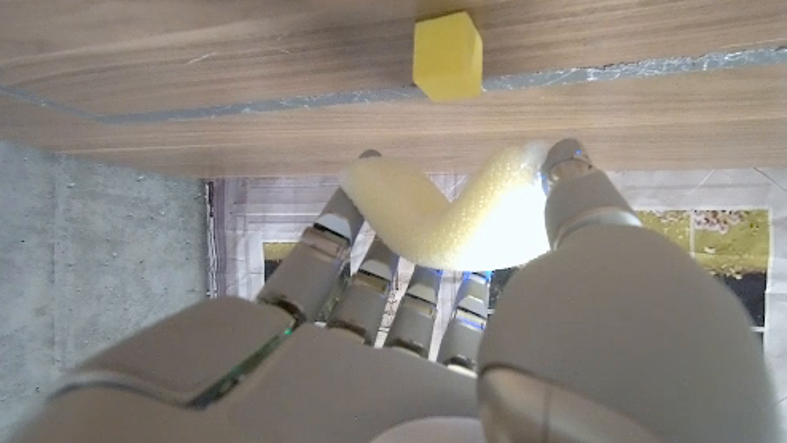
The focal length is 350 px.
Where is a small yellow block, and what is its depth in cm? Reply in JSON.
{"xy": [446, 39], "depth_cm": 15.6}
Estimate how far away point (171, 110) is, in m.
0.278
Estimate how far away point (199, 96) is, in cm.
25.1
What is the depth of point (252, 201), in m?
0.558
